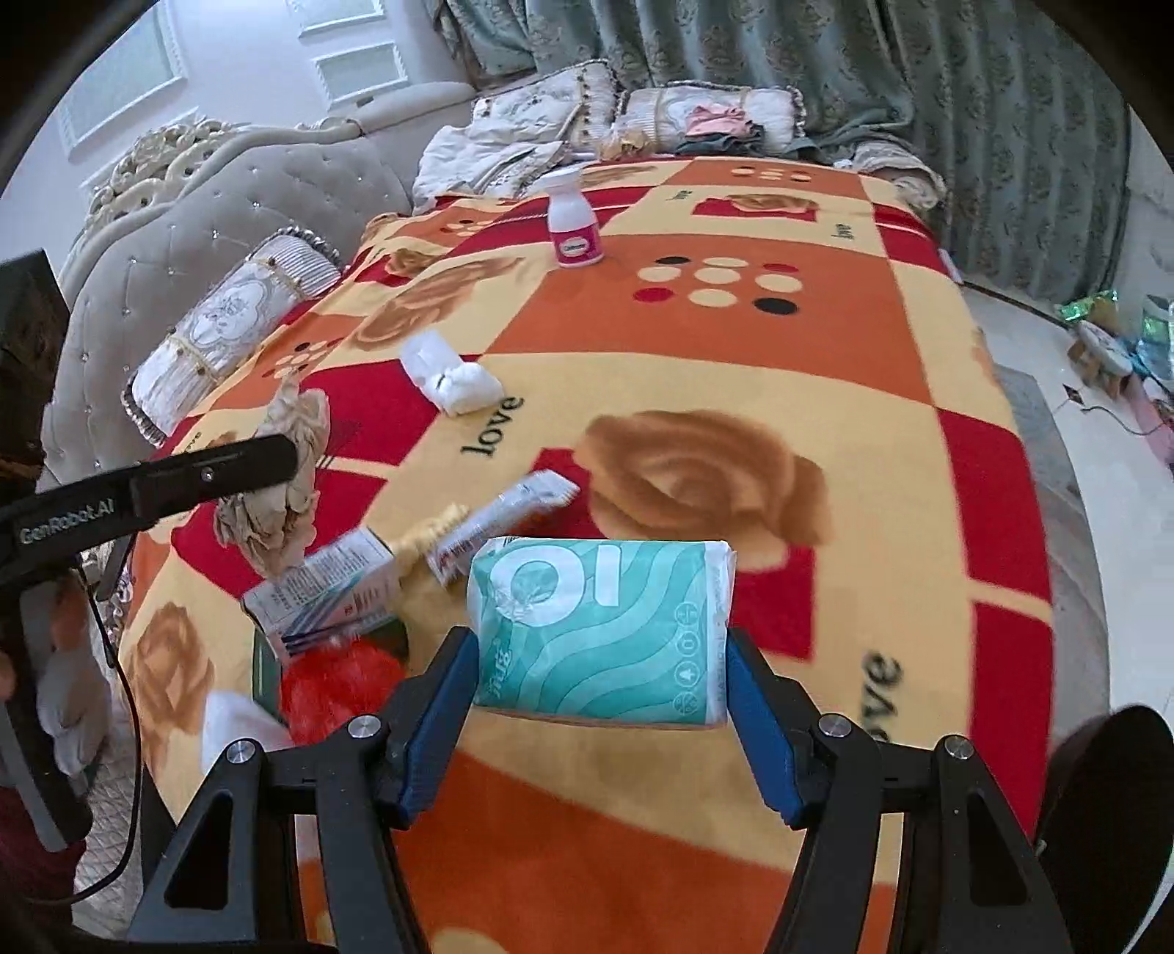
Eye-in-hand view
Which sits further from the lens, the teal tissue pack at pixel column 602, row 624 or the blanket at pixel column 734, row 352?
the blanket

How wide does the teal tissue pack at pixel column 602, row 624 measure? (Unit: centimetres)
around 6.1cm

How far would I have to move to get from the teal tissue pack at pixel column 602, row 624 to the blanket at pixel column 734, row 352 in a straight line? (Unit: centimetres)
around 24.6cm

